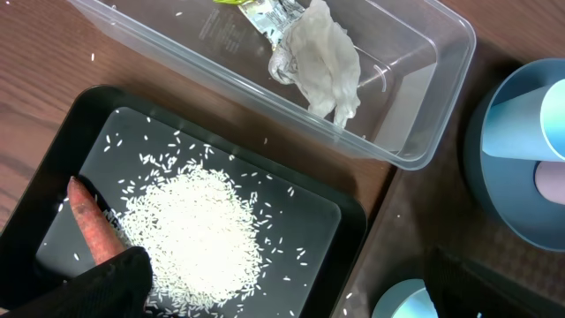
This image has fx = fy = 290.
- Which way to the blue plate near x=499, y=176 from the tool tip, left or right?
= right
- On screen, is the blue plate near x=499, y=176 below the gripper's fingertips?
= no
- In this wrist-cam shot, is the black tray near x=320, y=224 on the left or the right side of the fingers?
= right
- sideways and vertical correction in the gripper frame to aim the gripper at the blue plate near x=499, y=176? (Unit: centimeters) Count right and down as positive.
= 25.3, 9.2
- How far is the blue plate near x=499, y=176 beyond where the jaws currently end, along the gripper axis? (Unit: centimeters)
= 22.2
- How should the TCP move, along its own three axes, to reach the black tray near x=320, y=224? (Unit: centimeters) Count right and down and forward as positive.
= 3.8, 11.9, 16.7
